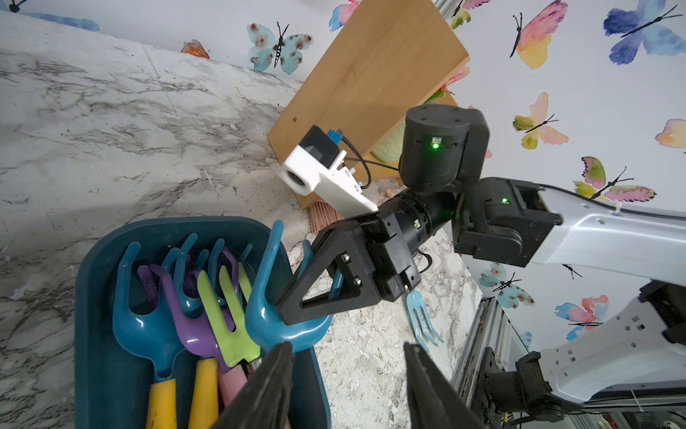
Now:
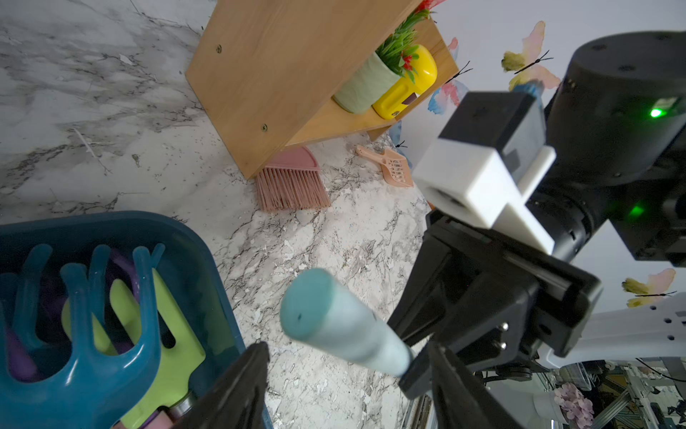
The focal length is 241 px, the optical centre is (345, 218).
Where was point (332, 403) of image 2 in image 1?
[363, 403]
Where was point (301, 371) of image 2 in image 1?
[338, 368]
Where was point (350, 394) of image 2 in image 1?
[378, 399]
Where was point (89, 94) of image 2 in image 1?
[212, 147]
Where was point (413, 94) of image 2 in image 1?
hidden
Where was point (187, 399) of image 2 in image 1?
[260, 359]
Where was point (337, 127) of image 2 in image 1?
[372, 173]
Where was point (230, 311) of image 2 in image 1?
hidden
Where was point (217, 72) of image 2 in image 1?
[290, 134]
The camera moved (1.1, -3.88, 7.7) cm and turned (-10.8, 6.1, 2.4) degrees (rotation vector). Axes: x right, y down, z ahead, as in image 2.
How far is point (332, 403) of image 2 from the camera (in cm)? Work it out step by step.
Same point in image 1: (363, 403)
Lens distortion: small, but non-square pixels can throw off triangulation
Estimated depth ~ 29.3 cm
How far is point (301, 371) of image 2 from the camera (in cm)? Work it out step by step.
Same point in image 1: (338, 368)
Lens distortion: small, but non-square pixels can throw off triangulation
Estimated depth ~ 28.1 cm
